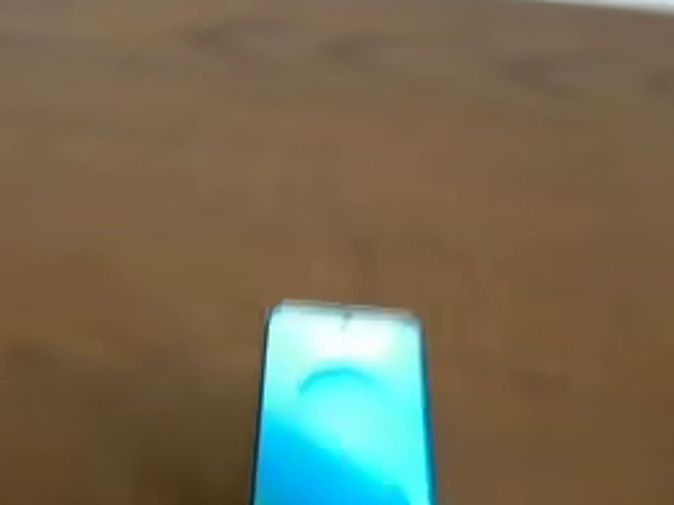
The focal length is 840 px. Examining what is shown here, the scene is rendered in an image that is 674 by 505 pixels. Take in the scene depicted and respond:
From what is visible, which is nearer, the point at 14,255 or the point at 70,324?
the point at 70,324

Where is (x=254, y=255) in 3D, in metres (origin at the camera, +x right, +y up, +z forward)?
(-0.040, -0.001, 0.399)

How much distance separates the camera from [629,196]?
0.473 m

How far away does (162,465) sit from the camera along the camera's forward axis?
0.314 metres

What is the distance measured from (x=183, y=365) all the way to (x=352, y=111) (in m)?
0.206

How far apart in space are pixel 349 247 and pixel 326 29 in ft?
0.648

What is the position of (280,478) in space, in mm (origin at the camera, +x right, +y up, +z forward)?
(-22, -85, 308)

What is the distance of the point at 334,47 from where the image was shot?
53.4cm

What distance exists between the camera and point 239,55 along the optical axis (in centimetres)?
51.4

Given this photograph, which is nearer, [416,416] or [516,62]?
[416,416]

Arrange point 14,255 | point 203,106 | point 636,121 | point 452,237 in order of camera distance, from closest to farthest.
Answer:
point 14,255
point 452,237
point 203,106
point 636,121

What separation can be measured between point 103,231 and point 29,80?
0.430 ft

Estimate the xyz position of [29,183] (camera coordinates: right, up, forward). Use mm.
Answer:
(-156, 35, 410)

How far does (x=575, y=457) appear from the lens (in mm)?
347

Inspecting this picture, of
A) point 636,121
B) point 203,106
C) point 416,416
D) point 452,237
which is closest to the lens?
point 416,416

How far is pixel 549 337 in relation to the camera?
391mm

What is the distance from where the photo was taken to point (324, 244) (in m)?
0.411

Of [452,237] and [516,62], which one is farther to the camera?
[516,62]

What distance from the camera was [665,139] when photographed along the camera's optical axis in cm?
51.6

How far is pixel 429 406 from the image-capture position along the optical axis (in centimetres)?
35.3

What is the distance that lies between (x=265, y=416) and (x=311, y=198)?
14.1 centimetres

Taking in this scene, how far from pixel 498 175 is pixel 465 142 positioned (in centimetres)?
3.2

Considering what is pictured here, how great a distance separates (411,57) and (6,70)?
0.247 meters
